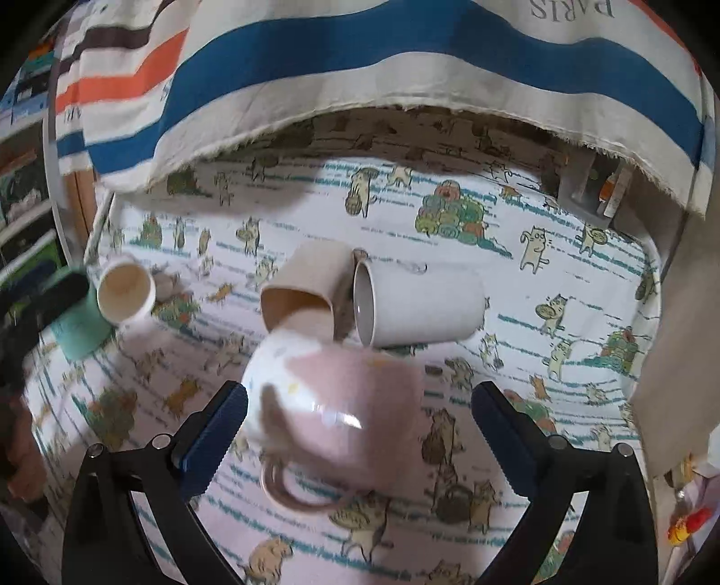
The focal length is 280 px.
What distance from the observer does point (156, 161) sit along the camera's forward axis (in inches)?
8.77

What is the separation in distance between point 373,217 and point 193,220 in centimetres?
28.7

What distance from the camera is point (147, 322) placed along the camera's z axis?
0.260 meters

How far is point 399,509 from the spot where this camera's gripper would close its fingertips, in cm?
10.3

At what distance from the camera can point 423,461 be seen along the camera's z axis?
0.174 metres

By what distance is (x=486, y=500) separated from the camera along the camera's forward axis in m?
0.148

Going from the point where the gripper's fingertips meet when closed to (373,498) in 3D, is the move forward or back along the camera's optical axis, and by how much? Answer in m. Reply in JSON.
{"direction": "forward", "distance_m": 0.021}

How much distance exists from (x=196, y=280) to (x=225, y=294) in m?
0.066

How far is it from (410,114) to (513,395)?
399mm

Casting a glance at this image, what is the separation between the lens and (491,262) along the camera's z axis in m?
0.274

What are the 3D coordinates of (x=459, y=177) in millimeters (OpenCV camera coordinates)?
(102, -131, 252)

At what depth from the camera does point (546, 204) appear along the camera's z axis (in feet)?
0.753

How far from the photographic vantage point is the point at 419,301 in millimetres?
225

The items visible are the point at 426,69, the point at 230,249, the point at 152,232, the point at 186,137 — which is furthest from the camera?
the point at 152,232

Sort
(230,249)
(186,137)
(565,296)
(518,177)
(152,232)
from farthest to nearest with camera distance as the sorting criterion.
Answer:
(152,232), (230,249), (518,177), (565,296), (186,137)

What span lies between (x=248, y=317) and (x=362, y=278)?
13.2 centimetres

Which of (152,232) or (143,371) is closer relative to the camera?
(143,371)

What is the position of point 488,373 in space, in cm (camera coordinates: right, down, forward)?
(13.4, 7.4, 26.3)

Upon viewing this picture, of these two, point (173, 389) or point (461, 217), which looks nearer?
point (173, 389)

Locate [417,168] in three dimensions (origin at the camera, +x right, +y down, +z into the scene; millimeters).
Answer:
(60, -141, 262)

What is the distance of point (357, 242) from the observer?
1.010 ft

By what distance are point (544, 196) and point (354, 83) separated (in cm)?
23.7

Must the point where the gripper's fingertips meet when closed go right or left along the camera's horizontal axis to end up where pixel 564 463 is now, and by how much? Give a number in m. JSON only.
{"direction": "right", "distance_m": 0.056}

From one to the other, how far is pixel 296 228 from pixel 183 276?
0.187m

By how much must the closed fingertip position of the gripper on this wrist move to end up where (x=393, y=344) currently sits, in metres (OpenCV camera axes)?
(0.029, 0.000, 0.117)

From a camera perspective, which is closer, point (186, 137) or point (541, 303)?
point (186, 137)

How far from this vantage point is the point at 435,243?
284mm
